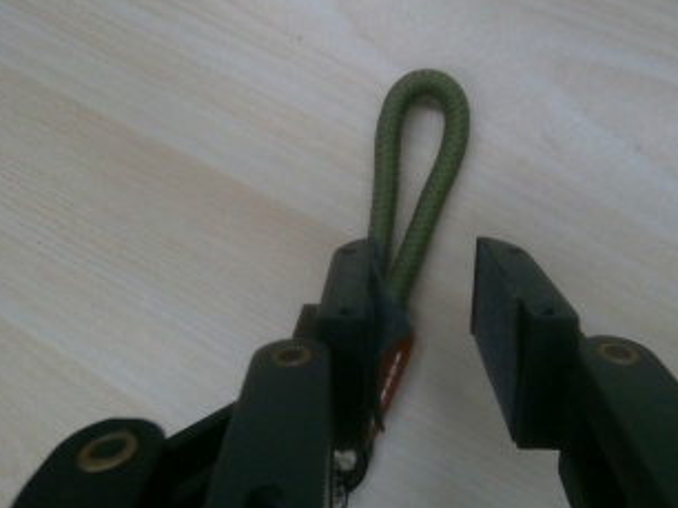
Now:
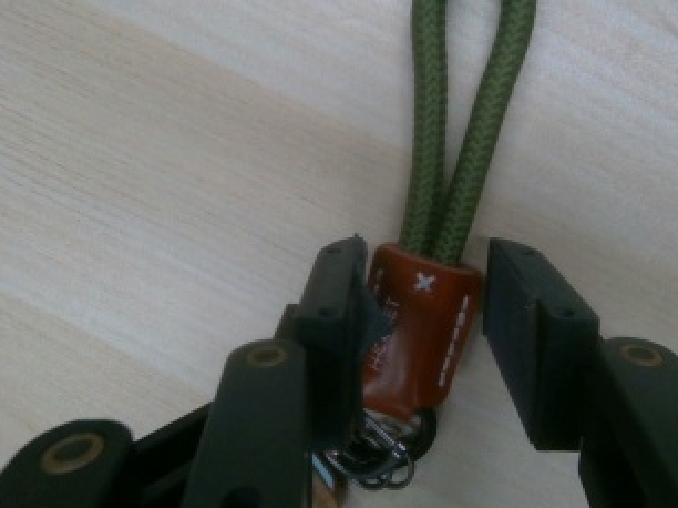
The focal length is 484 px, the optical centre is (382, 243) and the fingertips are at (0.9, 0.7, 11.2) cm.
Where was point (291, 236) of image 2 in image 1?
[263, 302]
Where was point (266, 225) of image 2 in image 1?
[245, 293]
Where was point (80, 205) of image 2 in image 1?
[106, 273]
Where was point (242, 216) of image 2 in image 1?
[227, 285]
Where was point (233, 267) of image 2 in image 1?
[218, 326]
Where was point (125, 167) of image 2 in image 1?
[141, 244]
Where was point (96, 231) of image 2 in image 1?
[115, 294]
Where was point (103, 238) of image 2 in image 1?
[120, 300]
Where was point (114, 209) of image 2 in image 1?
[130, 277]
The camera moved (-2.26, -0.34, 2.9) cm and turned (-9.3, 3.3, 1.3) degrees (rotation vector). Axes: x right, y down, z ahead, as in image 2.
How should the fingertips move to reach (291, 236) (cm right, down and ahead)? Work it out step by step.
In image 1: (263, 302)
Lens distortion: small
With the camera's turn undone = (263, 302) rotated by (9.3, -3.3, -1.3) degrees = (234, 226)
Disparity in x = 234 − 291 = -57 px
Pixels from centre = 234 − 382 = -148 px
Depth = (focal length × move right − pixels from centre × move ahead) ÷ disparity = (484 × (-2.26) − (-148) × 2.9) ÷ (-57) = (-1093.84 − (-429.2)) ÷ (-57) = -664.64 ÷ (-57) = 11.7 cm
Right of the camera = (x − centre x) × depth ÷ focal length = (291 − 382) × 11.7 ÷ 484 = -2.2 cm
Down from the camera = (y − centre y) × depth ÷ focal length = (236 − 243) × 11.7 ÷ 484 = -0.2 cm
From the fingertips = (right, down, depth) − fingertips = (-2.2, -0.2, 11.7) − (0.9, 0.7, 11.2) = (-3.1, -0.9, 0.5) cm
Between the fingers? maybe
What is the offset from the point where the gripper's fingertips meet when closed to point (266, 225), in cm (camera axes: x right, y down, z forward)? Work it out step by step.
In image 1: (245, 293)
Lens distortion: small
With the camera's turn undone = (245, 293) rotated by (9.3, -3.3, -1.3) degrees = (215, 218)
Disparity in x = 215 − 266 = -51 px
Pixels from centre = 215 − 382 = -167 px
Depth = (focal length × move right − pixels from centre × move ahead) ÷ disparity = (484 × (-2.26) − (-167) × 2.9) ÷ (-51) = (-1093.84 − (-484.3)) ÷ (-51) = -609.54 ÷ (-51) = 12.0 cm
Right of the camera = (x − centre x) × depth ÷ focal length = (266 − 382) × 12.0 ÷ 484 = -2.9 cm
Down from the camera = (y − centre y) × depth ÷ focal length = (225 − 243) × 12.0 ÷ 484 = -0.4 cm
From the fingertips = (right, down, depth) − fingertips = (-2.9, -0.4, 12.0) − (0.9, 0.7, 11.2) = (-3.8, -1.1, 0.8) cm
Between the fingers? maybe
